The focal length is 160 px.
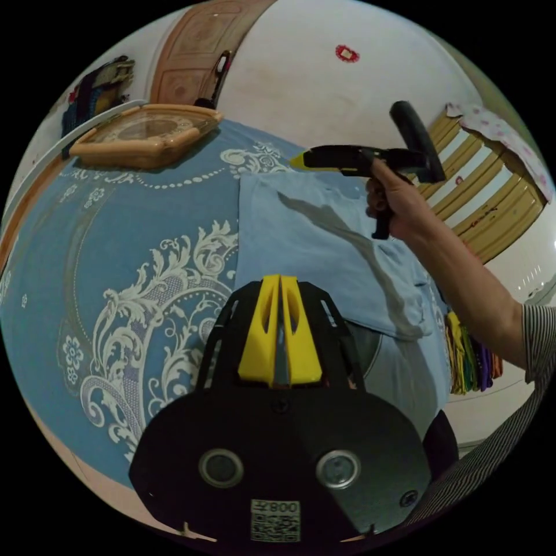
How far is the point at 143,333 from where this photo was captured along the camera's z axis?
0.452ft

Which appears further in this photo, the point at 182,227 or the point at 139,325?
the point at 182,227

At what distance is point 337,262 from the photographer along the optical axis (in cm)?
27.6

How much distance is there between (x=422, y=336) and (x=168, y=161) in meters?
0.75

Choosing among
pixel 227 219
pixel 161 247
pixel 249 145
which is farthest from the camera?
pixel 249 145

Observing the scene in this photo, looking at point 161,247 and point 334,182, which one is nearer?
point 161,247

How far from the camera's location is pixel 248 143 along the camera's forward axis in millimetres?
387

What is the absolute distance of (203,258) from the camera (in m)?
0.20

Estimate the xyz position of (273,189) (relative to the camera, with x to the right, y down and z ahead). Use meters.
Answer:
(-0.015, -0.207, 0.325)

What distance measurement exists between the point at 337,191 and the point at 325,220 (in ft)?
0.66

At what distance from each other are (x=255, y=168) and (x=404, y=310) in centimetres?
50.3

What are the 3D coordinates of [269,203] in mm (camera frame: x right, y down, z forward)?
(-21, -158, 299)

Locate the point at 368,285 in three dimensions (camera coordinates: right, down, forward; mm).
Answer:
(167, 4, 283)

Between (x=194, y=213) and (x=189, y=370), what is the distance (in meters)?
0.22

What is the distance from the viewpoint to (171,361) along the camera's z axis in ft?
0.46

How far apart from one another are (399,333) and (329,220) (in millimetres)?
307

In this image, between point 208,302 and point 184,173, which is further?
point 184,173

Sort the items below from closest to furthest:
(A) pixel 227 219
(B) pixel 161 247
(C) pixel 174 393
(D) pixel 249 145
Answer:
(C) pixel 174 393, (B) pixel 161 247, (A) pixel 227 219, (D) pixel 249 145

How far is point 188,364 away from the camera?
0.484 feet

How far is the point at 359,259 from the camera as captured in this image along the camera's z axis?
29.7 cm

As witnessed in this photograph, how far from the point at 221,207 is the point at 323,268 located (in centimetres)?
20.3

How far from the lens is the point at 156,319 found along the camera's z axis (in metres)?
0.15

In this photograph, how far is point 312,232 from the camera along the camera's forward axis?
0.30m
